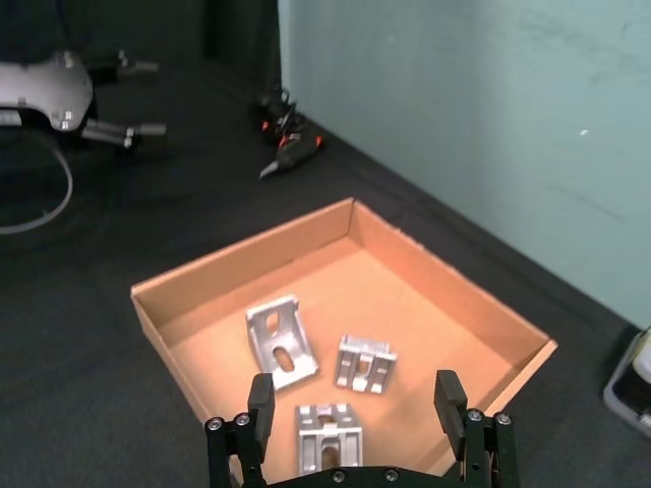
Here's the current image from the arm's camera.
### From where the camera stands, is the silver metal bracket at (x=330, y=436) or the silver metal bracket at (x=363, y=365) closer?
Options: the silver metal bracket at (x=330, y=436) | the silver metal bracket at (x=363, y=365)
the silver metal bracket at (x=330, y=436)

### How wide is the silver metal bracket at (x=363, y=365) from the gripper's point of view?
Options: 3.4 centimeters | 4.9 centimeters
3.4 centimeters

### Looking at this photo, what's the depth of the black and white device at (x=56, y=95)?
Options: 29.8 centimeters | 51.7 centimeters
29.8 centimeters

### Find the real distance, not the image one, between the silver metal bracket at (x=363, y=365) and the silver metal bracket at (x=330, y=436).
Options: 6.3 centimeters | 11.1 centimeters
6.3 centimeters

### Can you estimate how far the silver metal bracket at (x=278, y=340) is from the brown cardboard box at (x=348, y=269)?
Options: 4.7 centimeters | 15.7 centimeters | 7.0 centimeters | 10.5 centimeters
10.5 centimeters

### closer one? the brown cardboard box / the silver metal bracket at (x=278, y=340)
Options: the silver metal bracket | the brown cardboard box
the silver metal bracket

